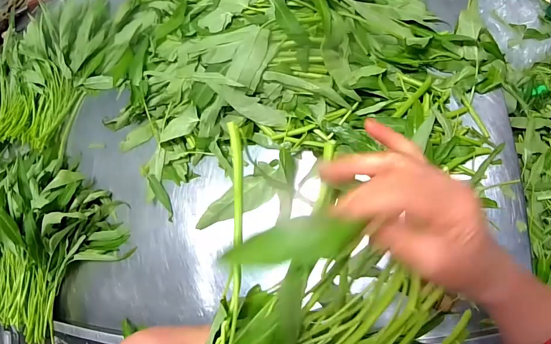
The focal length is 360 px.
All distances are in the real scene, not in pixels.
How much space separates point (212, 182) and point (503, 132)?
0.455 m

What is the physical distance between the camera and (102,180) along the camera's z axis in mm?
673

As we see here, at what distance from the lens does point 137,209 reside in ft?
2.033

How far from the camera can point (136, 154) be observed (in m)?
0.645

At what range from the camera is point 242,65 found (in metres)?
0.523

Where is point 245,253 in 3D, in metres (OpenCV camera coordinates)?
(-0.016, 0.044, 0.192)

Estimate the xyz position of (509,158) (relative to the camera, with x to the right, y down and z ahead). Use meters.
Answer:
(0.332, -0.018, 0.441)

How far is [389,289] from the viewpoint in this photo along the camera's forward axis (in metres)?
0.277

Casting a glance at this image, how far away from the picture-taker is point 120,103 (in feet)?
2.278

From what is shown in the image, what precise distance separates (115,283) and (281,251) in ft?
1.766

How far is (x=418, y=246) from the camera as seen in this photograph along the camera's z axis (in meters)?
0.191

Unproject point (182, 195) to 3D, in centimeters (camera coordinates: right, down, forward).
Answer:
(-15.6, 3.9, 59.3)

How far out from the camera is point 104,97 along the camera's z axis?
0.709 m

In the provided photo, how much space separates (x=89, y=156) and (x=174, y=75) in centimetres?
27.2

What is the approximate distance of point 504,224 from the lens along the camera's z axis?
16.82 inches
